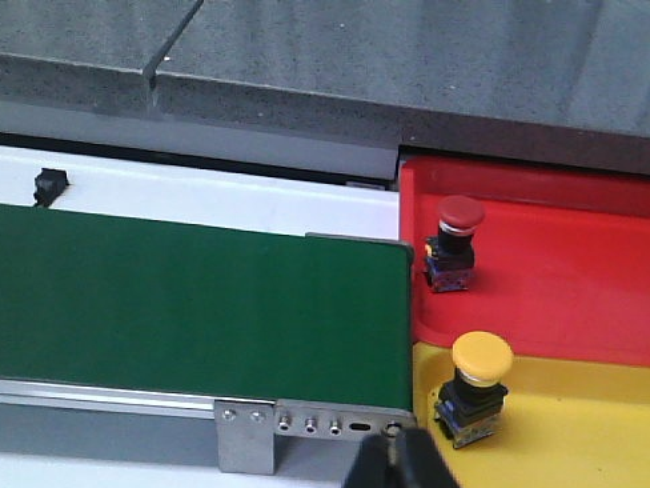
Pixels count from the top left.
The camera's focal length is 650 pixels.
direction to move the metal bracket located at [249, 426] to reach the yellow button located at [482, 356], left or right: right
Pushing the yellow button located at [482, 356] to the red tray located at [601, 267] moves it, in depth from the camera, farther
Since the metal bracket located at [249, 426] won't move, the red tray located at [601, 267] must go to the left in the image to meet it.
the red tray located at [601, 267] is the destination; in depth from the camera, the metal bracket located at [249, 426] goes farther
